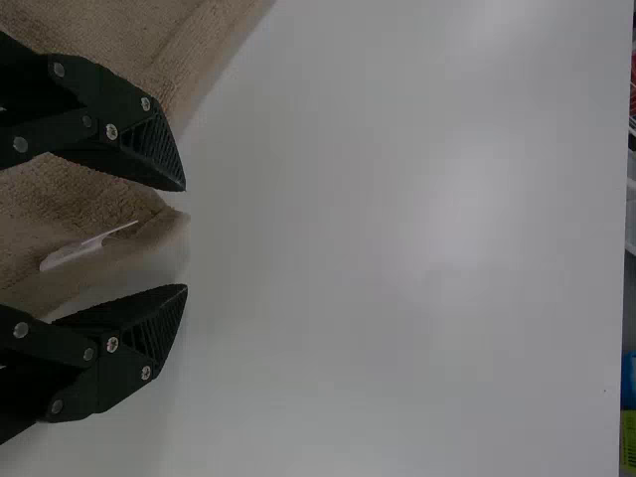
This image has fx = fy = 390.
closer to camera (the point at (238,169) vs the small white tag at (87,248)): The small white tag at (87,248).
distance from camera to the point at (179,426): 18.8cm.
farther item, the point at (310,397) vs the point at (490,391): The point at (490,391).
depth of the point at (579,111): 41.2cm.
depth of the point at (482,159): 33.0cm.
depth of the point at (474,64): 35.7cm.
